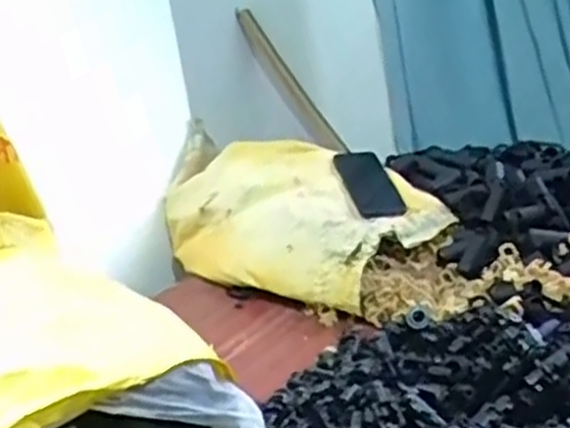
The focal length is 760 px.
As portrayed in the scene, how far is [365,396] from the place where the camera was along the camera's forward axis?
761mm

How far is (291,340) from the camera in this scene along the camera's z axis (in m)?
1.063

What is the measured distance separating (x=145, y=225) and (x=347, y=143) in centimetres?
71.4

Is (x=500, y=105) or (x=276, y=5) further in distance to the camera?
(x=276, y=5)

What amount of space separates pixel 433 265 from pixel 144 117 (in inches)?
27.52

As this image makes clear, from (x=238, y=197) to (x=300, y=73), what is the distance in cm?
91.8

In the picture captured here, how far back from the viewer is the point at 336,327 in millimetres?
1084

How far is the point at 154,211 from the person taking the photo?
1606mm

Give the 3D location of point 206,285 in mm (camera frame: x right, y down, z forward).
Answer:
(-133, 121, 1303)

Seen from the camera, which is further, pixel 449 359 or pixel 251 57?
pixel 251 57

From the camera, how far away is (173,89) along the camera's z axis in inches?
58.95

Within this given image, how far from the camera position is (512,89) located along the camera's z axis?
1.760 meters

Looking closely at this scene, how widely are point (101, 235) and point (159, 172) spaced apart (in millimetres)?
204

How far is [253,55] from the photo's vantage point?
206.2 centimetres

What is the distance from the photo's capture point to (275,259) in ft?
3.850

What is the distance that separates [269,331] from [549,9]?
3.339ft

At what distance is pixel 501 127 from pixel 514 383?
114.2cm

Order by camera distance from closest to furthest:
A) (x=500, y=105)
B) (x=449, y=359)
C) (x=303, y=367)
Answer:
(x=449, y=359)
(x=303, y=367)
(x=500, y=105)

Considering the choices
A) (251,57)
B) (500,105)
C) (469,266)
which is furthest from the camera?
(251,57)

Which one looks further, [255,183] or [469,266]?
[255,183]

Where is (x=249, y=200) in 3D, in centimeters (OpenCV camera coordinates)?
(-5.9, -2.2, 129.0)

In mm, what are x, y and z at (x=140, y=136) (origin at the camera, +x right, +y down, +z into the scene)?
(-290, -155, 1550)

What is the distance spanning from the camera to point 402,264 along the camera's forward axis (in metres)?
1.157
